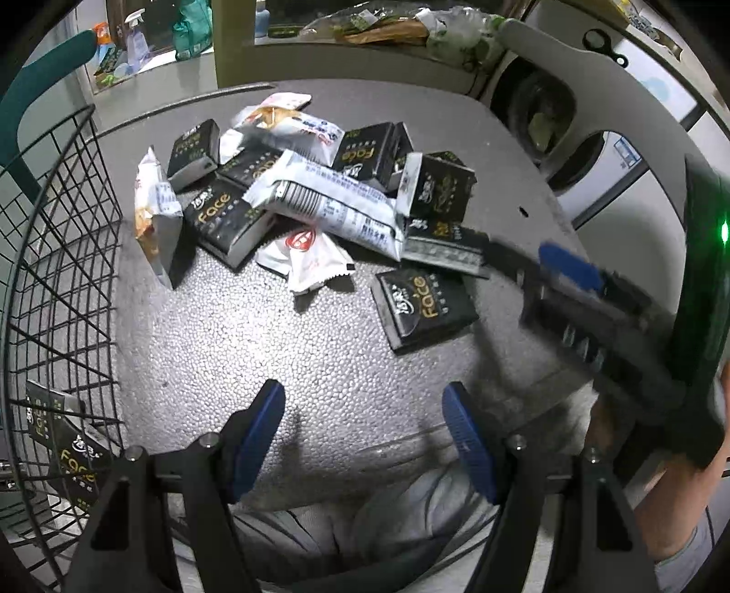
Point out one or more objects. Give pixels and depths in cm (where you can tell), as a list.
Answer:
- table (273,346): 16.7 cm
- wire basket (50,255)

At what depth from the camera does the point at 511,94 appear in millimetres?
580

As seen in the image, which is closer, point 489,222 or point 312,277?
point 312,277

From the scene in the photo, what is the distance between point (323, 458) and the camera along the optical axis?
0.494ft

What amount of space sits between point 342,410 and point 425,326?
0.071 metres

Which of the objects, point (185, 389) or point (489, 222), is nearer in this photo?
point (185, 389)

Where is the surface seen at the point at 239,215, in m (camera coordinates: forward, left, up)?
(0.168, 0.080, 0.064)

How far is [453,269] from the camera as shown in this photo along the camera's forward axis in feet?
0.567

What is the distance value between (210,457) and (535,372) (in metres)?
0.227

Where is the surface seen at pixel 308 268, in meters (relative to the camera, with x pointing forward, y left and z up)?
(0.167, 0.031, 0.026)

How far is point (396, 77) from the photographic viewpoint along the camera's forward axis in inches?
25.67

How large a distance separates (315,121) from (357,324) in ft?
0.608

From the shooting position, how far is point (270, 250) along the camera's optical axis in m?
0.177

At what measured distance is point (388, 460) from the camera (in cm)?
15.6

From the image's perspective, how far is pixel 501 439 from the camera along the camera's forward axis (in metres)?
0.071

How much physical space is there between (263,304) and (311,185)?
8.2cm

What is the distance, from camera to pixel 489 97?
2.195 ft
